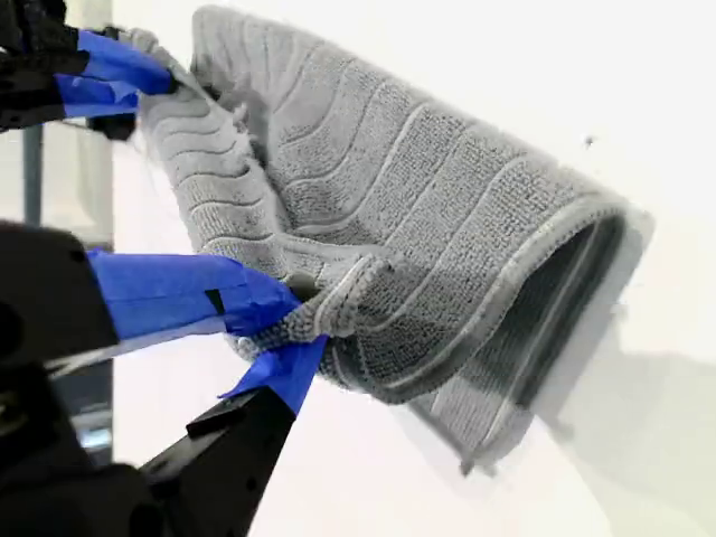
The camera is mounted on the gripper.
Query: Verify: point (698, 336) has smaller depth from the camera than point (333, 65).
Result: yes
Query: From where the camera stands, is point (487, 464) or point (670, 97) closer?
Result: point (670, 97)
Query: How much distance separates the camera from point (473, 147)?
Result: 16.8 centimeters
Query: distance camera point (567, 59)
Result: 15.7 centimeters
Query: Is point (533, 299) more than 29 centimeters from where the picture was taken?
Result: no
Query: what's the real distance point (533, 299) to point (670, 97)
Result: 6.7 centimeters
